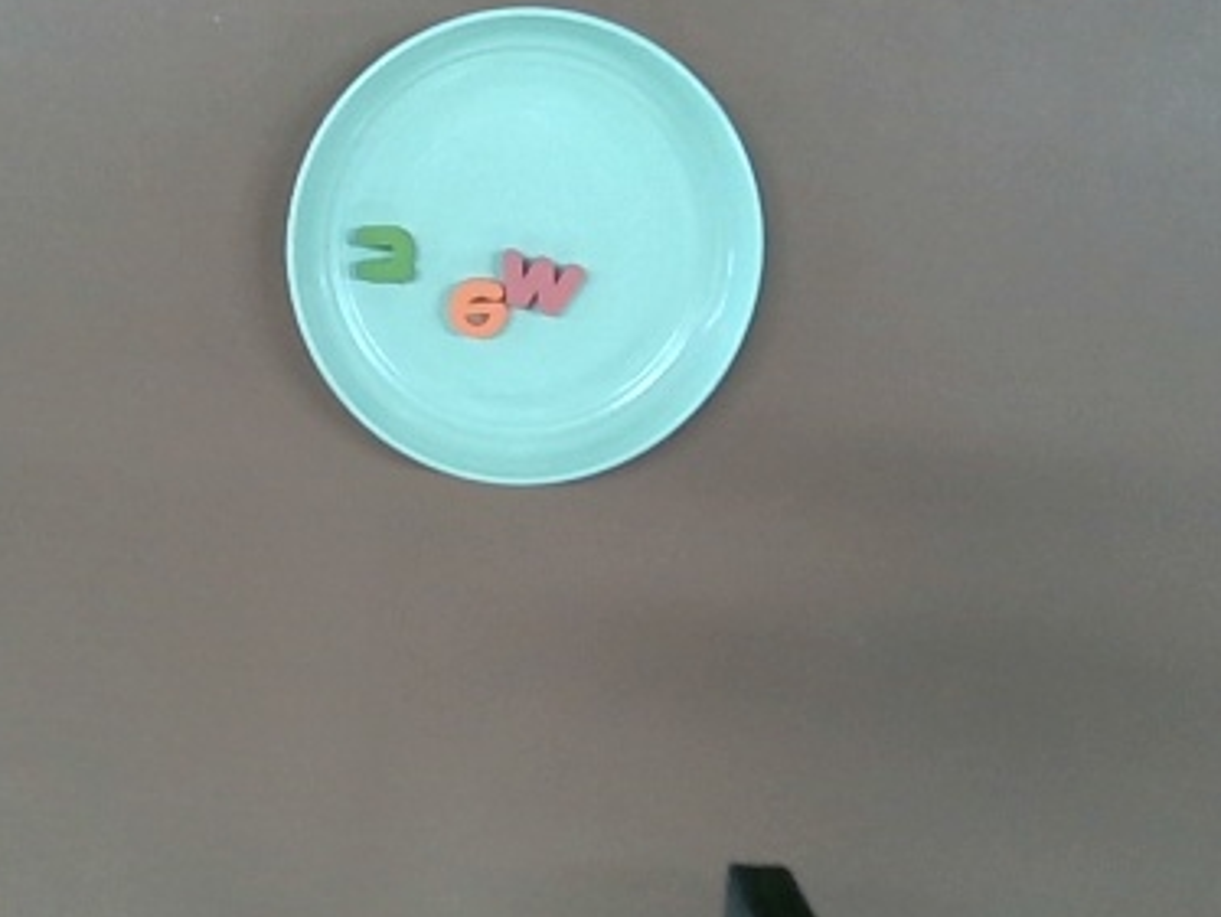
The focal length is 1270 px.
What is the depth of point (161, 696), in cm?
61.1
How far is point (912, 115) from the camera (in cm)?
53.5
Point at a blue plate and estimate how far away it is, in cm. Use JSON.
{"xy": [530, 132], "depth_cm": 53.5}
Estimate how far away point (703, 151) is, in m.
0.53
